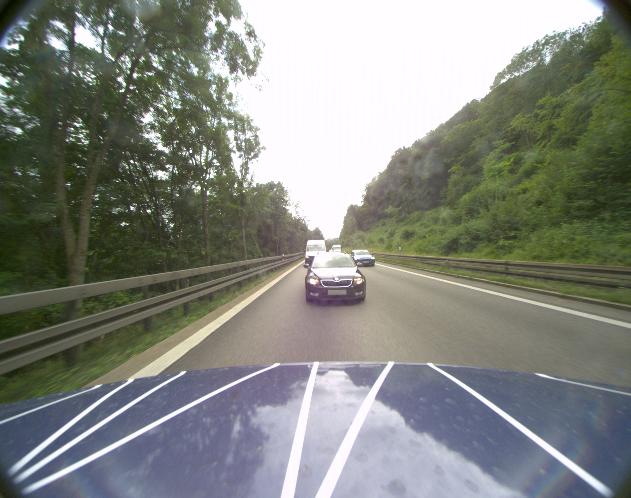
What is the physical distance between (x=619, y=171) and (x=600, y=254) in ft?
14.1

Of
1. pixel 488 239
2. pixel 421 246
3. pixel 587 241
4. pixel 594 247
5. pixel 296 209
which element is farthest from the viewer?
pixel 296 209

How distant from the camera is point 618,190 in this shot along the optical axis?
27.8 ft

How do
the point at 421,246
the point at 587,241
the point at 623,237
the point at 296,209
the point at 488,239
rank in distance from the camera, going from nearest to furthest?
the point at 623,237 → the point at 587,241 → the point at 488,239 → the point at 421,246 → the point at 296,209

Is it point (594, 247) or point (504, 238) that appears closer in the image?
point (594, 247)

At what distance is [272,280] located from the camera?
41.1 feet

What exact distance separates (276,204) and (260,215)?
9270 mm

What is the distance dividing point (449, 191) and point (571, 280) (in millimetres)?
83305

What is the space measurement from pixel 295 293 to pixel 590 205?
499 inches

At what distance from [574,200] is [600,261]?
4.60 m

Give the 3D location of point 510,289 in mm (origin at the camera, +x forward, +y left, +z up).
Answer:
(7602, -6649, -1322)

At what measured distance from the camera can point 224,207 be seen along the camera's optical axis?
1836 centimetres

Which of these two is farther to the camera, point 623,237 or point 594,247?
point 594,247

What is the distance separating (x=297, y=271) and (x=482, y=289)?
11990mm

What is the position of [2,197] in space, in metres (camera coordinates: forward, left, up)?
(6.70, 9.51, 1.64)

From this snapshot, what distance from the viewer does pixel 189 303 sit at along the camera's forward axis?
5227 millimetres

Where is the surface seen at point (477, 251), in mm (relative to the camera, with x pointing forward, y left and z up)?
(15042, -10872, 22)

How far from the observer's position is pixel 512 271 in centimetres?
809

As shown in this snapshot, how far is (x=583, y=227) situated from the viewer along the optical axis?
935cm

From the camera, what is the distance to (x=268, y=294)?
8480 mm

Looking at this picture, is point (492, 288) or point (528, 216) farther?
point (528, 216)

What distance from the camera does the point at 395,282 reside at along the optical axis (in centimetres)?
1029

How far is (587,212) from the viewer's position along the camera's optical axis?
9.97m
